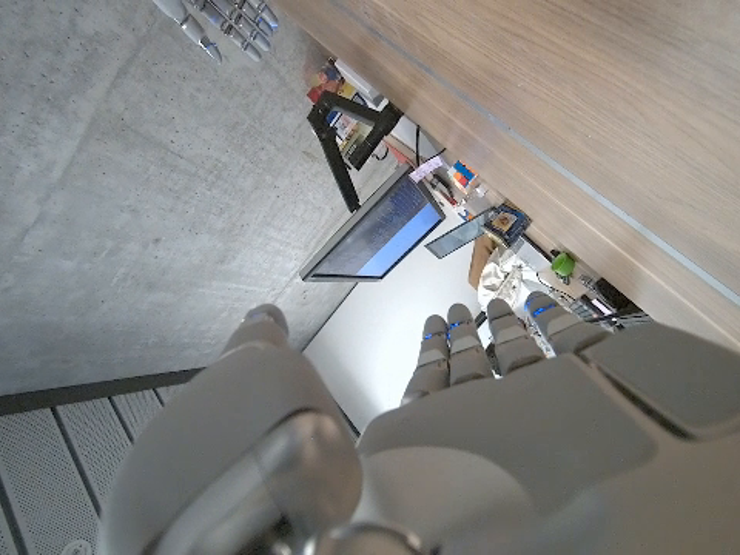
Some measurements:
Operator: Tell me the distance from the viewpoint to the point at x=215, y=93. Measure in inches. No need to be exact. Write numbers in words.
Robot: Forty-five inches.
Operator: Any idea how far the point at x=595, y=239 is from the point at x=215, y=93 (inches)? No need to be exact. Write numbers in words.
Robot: Forty-five inches.
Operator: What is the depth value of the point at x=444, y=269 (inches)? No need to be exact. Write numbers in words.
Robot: Ninety-eight inches.
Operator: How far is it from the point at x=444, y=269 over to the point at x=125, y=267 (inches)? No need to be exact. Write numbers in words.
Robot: Seventy-three inches.
